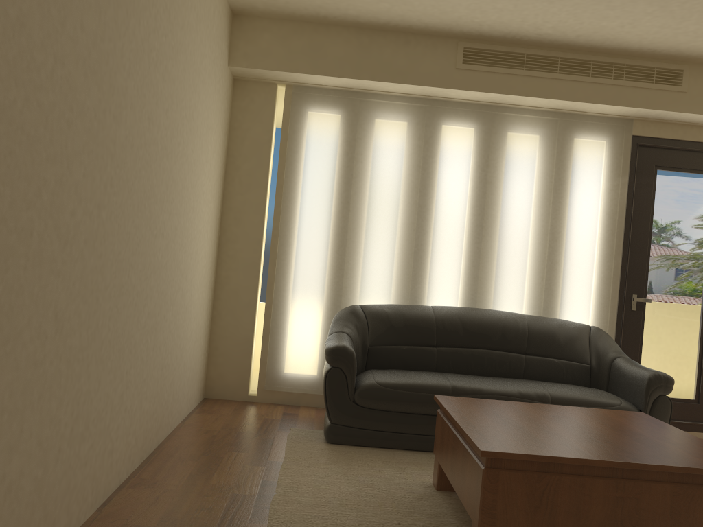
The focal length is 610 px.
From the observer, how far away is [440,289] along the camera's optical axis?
196 inches

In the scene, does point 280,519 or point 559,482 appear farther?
point 280,519

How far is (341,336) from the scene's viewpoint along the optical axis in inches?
170

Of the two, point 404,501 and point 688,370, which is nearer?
point 404,501

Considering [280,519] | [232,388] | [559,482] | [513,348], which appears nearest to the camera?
[559,482]

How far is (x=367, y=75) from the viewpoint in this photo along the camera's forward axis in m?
4.69

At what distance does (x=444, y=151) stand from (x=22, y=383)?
3809 mm

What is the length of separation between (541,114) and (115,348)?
12.6 feet

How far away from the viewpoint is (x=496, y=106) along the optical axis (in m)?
5.01

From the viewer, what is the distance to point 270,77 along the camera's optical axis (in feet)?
15.9

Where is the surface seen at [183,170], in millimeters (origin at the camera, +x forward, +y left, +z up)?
(3594, 991, 549)

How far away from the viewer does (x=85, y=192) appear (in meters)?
2.21

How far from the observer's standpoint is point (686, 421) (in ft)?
16.6

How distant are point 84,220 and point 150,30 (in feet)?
3.47

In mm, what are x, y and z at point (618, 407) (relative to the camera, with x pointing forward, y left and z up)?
(3976, -1742, -939)

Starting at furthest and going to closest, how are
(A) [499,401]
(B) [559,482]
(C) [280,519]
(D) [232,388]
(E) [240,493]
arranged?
(D) [232,388]
(A) [499,401]
(E) [240,493]
(C) [280,519]
(B) [559,482]

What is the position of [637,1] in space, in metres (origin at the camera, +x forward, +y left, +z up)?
(3.87, -1.82, 1.67)

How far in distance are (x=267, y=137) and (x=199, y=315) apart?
61.4 inches

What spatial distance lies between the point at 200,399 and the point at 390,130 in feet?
8.61

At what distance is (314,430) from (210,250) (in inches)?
60.9

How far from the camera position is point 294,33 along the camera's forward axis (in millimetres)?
4668

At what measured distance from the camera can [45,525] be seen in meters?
2.13

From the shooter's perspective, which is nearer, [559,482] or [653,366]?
[559,482]
